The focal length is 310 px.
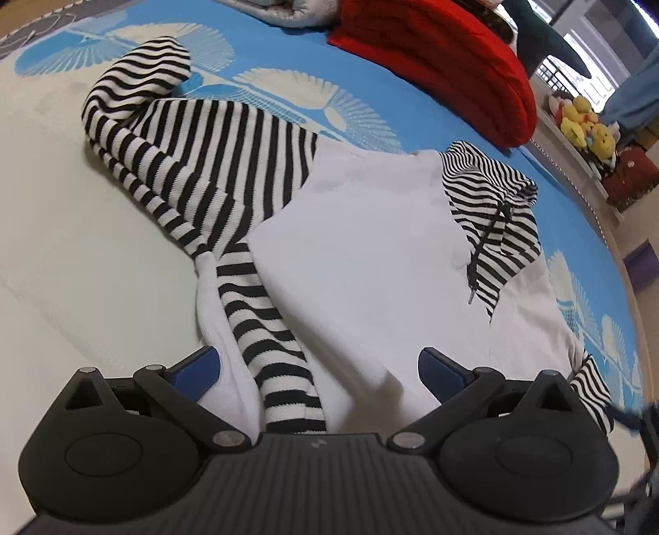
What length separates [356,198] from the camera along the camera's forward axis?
294 mm

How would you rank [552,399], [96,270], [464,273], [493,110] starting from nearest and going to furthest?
[552,399] → [96,270] → [464,273] → [493,110]

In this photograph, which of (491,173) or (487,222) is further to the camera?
(491,173)

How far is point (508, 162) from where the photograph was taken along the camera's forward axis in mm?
660

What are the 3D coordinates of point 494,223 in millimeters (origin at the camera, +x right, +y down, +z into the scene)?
(227, -68, 354)

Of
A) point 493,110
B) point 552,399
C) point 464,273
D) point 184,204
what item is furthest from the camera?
point 493,110

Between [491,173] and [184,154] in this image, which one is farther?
[491,173]

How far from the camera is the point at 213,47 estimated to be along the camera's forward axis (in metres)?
0.392

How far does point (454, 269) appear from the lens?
1.023ft

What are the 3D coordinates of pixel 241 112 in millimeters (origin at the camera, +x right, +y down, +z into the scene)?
(-81, -166, 277)

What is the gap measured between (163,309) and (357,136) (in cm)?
33.6

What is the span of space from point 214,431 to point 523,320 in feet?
1.191

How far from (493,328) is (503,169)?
0.406 meters

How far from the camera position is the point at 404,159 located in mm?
362

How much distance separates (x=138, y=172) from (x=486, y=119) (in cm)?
77.9

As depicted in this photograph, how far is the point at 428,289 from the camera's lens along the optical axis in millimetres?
280

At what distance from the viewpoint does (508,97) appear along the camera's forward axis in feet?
1.795

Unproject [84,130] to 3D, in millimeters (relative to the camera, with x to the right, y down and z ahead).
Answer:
(-249, -153, 225)

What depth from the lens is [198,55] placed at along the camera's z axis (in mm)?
365

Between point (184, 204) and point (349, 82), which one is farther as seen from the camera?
point (349, 82)

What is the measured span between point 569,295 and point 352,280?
1.627 ft

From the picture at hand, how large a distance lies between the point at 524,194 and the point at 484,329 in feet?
1.365

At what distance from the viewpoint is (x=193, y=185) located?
225 mm
